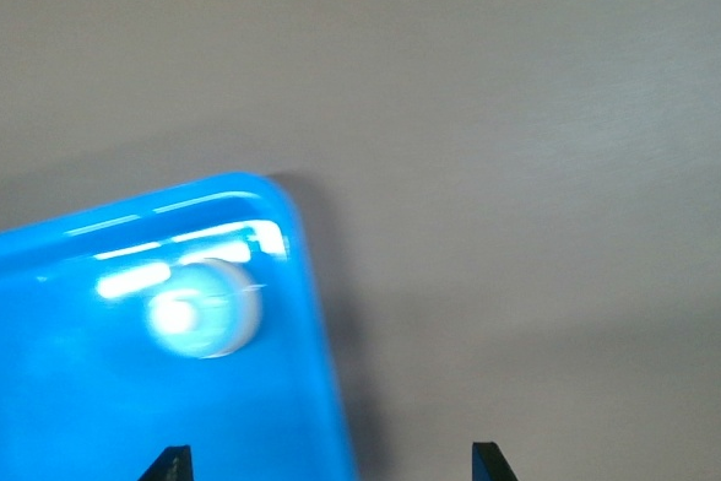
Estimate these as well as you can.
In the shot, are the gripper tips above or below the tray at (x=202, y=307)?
below
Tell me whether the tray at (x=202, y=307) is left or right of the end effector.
left
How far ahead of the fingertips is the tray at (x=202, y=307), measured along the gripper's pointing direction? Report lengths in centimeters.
around 11 cm
